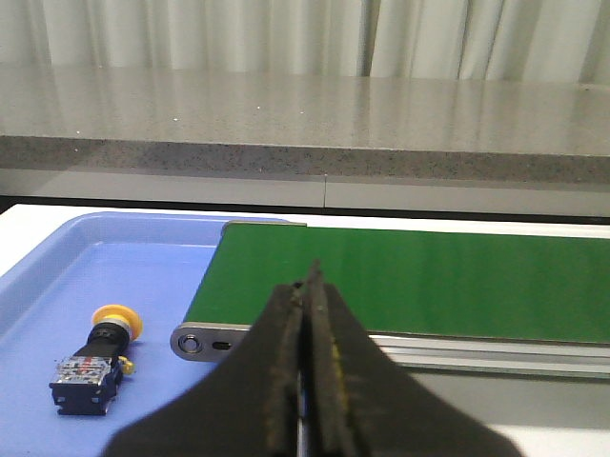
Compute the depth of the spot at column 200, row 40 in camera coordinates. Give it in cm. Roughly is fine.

The camera is 109 centimetres from the spot at column 200, row 40.

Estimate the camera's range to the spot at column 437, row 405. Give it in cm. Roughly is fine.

It's roughly 7 centimetres from the lens.

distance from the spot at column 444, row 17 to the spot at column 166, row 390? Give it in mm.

approx 1027 millimetres

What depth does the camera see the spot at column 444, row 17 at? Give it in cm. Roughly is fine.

Maybe 108 centimetres.

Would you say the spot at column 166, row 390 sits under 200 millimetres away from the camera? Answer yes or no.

no

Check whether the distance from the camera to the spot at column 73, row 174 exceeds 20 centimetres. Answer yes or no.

yes

